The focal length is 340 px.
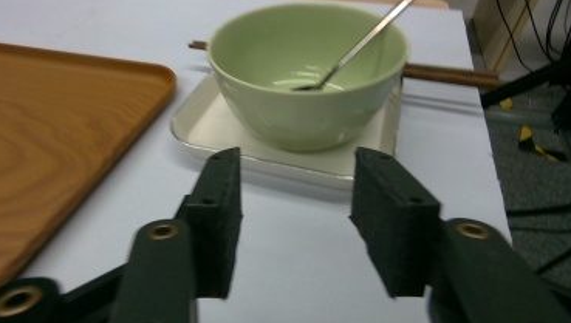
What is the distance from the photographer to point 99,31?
0.373 meters

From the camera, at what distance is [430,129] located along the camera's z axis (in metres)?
0.248

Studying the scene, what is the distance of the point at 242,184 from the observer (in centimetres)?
21.1

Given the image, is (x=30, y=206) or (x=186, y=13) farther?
(x=186, y=13)

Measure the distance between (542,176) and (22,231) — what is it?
1238 mm

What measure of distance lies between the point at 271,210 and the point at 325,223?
0.032 metres

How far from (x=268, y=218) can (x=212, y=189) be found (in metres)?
0.117

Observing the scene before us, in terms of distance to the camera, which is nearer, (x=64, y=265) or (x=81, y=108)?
(x=64, y=265)

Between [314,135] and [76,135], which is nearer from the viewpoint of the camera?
[314,135]

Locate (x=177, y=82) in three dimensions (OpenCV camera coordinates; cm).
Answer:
(-8.9, -6.5, 27.2)

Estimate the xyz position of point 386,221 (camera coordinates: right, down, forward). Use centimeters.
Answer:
(2.3, 1.4, 8.0)

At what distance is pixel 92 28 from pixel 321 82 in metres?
0.309

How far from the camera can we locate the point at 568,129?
1.152 meters

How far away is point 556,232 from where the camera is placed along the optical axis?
897 mm

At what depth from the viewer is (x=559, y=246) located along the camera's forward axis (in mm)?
870

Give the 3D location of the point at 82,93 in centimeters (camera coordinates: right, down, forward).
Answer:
(-17.4, -5.9, 27.9)

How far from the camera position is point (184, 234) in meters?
0.068

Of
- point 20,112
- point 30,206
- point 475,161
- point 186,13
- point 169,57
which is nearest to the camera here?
point 30,206

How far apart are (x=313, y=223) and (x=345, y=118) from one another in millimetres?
61

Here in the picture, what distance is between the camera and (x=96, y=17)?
15.82 inches

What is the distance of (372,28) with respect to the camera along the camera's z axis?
232 mm

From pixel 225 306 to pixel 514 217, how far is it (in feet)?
3.306

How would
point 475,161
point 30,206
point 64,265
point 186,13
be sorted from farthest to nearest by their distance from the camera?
point 186,13 → point 475,161 → point 30,206 → point 64,265
